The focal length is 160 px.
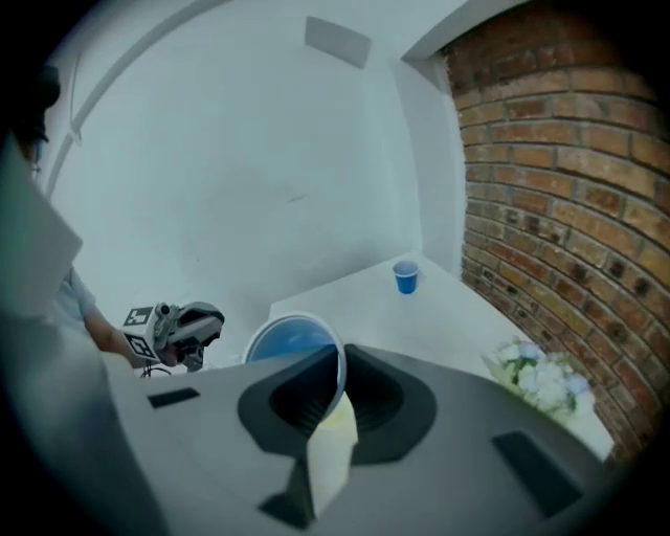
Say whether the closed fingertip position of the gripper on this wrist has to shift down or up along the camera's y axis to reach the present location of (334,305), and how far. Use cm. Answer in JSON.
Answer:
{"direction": "down", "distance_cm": 6.6}

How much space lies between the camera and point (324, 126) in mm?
425

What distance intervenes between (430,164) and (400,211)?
0.214 meters

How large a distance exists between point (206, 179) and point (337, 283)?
2.007ft

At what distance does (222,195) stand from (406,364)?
67.3cm

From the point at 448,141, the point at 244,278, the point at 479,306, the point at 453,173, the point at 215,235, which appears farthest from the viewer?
the point at 244,278

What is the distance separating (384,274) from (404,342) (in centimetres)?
25.6

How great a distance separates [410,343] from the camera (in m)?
0.308

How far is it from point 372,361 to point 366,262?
0.624 m

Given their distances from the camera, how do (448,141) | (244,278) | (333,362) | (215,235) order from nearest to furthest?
1. (333,362)
2. (448,141)
3. (215,235)
4. (244,278)

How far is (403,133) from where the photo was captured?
0.370m

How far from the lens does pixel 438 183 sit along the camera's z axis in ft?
1.450

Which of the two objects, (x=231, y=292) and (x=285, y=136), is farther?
(x=231, y=292)

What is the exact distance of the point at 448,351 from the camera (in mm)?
263

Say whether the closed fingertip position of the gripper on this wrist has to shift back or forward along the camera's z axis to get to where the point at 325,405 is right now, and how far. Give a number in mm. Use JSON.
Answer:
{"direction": "back", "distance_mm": 22}

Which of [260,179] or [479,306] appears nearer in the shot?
[479,306]

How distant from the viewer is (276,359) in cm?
7.7

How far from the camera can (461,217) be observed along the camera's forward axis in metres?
0.506

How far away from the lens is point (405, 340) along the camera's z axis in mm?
318

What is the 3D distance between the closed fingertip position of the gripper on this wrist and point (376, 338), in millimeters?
278

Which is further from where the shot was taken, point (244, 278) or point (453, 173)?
point (244, 278)

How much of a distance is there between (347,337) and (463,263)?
1.926 feet

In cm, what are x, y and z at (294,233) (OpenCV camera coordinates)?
(-18.0, -12.4, 57.5)

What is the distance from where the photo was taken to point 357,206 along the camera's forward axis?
576 mm

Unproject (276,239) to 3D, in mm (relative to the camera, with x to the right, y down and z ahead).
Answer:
(-249, -105, 570)

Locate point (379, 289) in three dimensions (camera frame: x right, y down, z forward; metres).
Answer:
(0.115, 0.070, 0.479)

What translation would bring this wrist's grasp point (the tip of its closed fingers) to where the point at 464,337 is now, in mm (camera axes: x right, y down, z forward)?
(266, 98, 164)
